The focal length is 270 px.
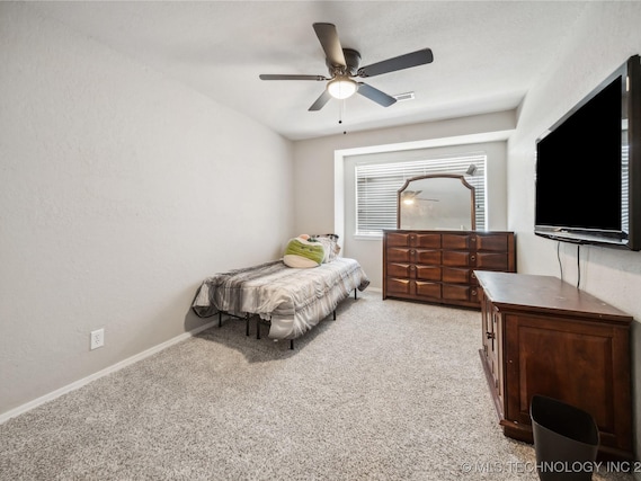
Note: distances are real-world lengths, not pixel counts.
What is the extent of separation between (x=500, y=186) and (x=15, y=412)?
504 centimetres

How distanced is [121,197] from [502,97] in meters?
3.79

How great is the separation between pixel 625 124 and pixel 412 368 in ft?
5.85

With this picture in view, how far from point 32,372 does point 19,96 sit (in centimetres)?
165

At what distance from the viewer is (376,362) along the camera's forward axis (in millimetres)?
2171

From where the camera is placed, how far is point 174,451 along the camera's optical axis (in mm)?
1274

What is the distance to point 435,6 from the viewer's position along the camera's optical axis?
67.7 inches

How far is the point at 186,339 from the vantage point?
2.54m

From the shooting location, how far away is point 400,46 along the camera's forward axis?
2.09 meters

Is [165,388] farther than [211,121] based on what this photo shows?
No

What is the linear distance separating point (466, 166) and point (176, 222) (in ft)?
12.4

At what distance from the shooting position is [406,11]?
69.1 inches

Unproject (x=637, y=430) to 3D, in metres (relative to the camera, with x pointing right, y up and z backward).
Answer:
(1.33, -0.80, -1.22)

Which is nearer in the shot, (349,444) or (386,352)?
(349,444)

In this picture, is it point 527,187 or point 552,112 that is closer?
point 552,112

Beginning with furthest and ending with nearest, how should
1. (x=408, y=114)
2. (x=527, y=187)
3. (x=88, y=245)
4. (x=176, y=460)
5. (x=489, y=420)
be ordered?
(x=408, y=114)
(x=527, y=187)
(x=88, y=245)
(x=489, y=420)
(x=176, y=460)

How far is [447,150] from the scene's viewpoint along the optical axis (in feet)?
13.0

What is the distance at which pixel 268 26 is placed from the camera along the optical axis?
181 cm

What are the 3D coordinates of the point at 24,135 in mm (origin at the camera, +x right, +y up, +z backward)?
(-1761, 622, -1510)

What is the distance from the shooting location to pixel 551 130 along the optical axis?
181cm

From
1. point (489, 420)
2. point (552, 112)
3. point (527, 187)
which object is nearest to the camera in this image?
point (489, 420)

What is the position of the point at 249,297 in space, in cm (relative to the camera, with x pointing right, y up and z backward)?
(-65, -52, -241)

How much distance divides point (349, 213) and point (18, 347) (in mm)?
3943
